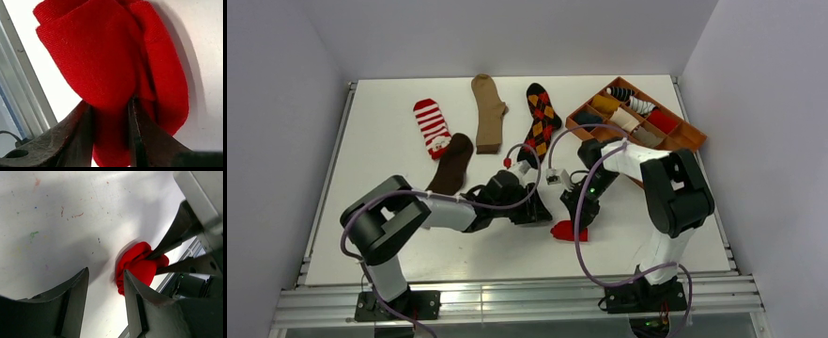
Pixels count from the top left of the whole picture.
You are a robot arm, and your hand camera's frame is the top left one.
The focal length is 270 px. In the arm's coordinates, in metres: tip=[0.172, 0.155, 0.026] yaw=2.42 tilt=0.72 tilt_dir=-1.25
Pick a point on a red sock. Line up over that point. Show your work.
Red sock: at (109, 52)
Spot straight below the gripper: (133, 85)
Error right in the image ≈ 0.007 m (as if seen from straight overhead; perspective puts the point's pixel left of the landing spot)
Error up in the image ≈ 0.036 m
Image right, in the arm's axes = (cos(yaw), sin(yaw)) = (cos(2.42), sin(2.42)) = (-0.751, 0.661)
Image up, in the arm's axes = (-sin(yaw), cos(yaw)) = (-0.661, -0.751)
Move = error right × image right + error up × image up = 0.007 × (-0.751, 0.661) + 0.036 × (-0.661, -0.751) = (-0.029, -0.022) m
Target = tip + move = (0.172, 0.155) + (-0.029, -0.022) = (0.143, 0.133) m
Length of the move = √((-0.029)² + (-0.022)²) = 0.036 m
Lined up before the move (within 0.02 m)? 0.036 ≥ 0.02, so no
